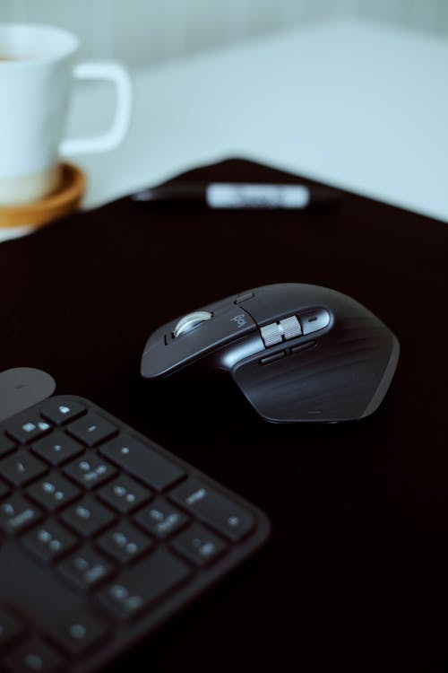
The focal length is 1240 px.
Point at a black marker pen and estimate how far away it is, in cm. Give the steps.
Location: (238, 195)
Edges: (133, 195), (339, 196)
Apparent span = sqrt((339 - 133)**2 + (196 - 195)**2) = 206 px
Real span ~ 13.2 cm
Distance = focal length * real span / apparent span = 1240 * 13.2 / 206 = 79.5 cm
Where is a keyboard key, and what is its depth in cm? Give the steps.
Location: (144, 584)
Edges: (106, 607), (182, 562)
Apparent span = sqrt((182 - 106)**2 + (607 - 562)**2) = 88 px
Real span ~ 3.5 cm
Distance = focal length * real span / apparent span = 1240 * 3.5 / 88 = 49.3 cm
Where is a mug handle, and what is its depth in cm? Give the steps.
Location: (120, 109)
Edges: (93, 152), (115, 63)
Apparent span = sqrt((115 - 93)**2 + (152 - 63)**2) = 92 px
Real span ~ 6.0 cm
Distance = focal length * real span / apparent span = 1240 * 6.0 / 92 = 80.9 cm
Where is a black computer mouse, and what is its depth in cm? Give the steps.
Location: (286, 351)
Edges: (151, 335), (395, 365)
Apparent span = sqrt((395 - 151)**2 + (365 - 335)**2) = 246 px
Real span ~ 11.6 cm
Distance = focal length * real span / apparent span = 1240 * 11.6 / 246 = 58.5 cm
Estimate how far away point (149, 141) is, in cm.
91.9
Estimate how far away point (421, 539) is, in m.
0.54
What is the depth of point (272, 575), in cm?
51.8
